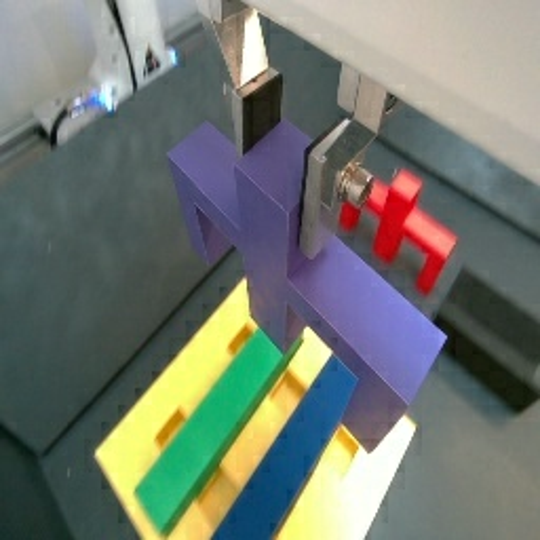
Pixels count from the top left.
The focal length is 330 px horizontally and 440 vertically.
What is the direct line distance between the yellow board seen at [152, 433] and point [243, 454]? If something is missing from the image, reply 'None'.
roughly 9.5cm
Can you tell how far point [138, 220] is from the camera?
roughly 42.7cm
